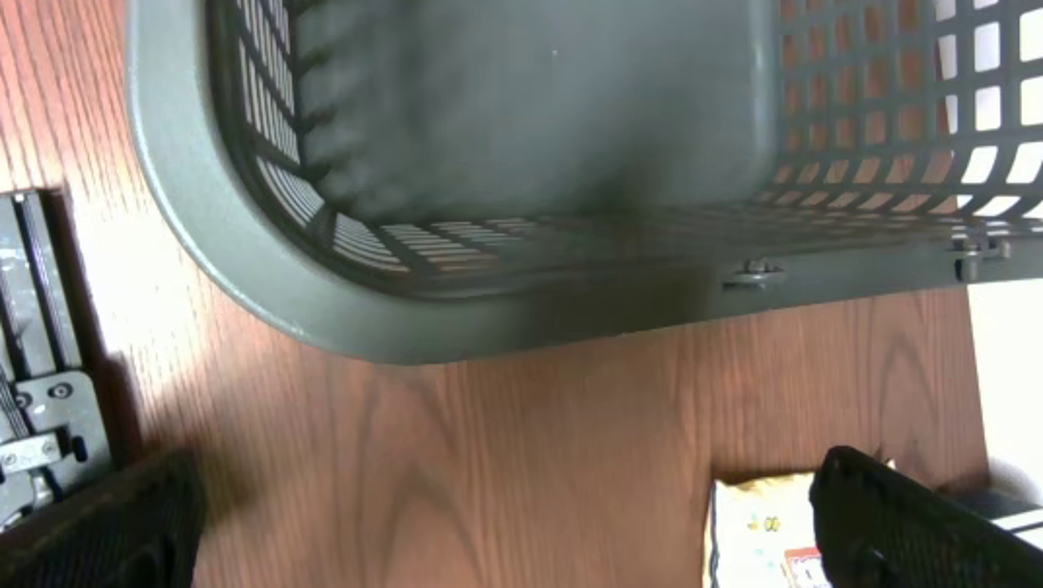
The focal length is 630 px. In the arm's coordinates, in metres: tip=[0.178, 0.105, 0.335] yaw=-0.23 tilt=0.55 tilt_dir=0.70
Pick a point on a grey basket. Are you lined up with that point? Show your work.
Grey basket: at (526, 127)
Spot straight below the gripper: (394, 378)
Gap right in the image: about 0.132 m
Gap up in the image: about 0.118 m
Image right, in the arm's axes = (cos(yaw), sin(yaw)) = (cos(-0.23), sin(-0.23)) = (0.974, -0.228)
Image up, in the arm's axes = (-sin(yaw), cos(yaw)) = (0.228, 0.974)
Move = gap right * image right + gap up * image up = 0.132 * (0.974, -0.228) + 0.118 * (0.228, 0.974) = (0.155, 0.085) m
Goal = tip + move = (0.178, 0.105) + (0.155, 0.085) = (0.333, 0.190) m
Distance to move = sqrt(0.155^2 + 0.085^2) = 0.177 m
Lined up (within 0.02 m)? 0.177 >= 0.02, so no
